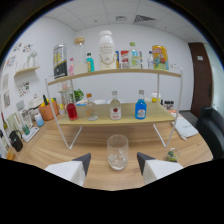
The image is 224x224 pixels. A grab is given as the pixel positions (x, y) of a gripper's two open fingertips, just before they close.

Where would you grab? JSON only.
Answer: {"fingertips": [[104, 148], [131, 147]]}

